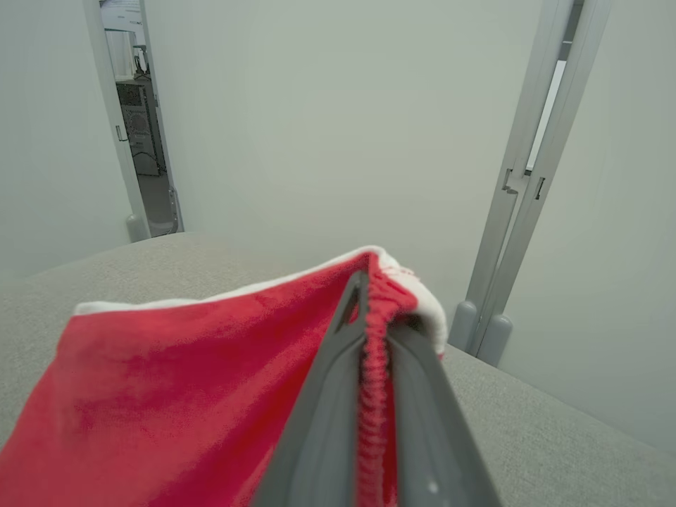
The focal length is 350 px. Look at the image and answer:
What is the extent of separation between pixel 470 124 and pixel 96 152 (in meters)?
0.801

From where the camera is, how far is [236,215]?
1.008 m

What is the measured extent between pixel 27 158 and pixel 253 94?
47.2 centimetres

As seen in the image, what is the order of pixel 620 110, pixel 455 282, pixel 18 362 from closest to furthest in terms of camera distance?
pixel 18 362, pixel 620 110, pixel 455 282

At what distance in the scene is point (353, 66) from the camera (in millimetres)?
629

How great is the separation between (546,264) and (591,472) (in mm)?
354

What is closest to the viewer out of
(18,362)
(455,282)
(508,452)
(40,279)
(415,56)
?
(508,452)

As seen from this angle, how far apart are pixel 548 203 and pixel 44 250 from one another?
101.3 centimetres

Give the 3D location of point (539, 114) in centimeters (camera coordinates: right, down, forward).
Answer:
(28.9, -19.9, 47.5)

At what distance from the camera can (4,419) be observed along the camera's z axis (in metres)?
0.279

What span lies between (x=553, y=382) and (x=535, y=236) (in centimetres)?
28.0

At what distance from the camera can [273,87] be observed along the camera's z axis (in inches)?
30.01

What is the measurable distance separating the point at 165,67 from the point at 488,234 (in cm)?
95.0

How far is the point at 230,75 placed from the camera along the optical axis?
82.7 centimetres

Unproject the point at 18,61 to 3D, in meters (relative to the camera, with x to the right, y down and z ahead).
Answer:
(-0.593, -0.357, 0.651)

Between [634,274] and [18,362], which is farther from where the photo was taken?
[634,274]

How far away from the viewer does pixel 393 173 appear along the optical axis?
65.6 cm

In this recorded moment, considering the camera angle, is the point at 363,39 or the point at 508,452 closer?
the point at 508,452

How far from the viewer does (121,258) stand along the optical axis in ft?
1.679

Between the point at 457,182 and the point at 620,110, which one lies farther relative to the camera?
the point at 457,182

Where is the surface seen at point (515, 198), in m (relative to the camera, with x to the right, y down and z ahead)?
(0.283, -0.088, 0.535)

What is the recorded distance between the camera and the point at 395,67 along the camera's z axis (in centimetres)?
58.0

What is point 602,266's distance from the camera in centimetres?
48.8
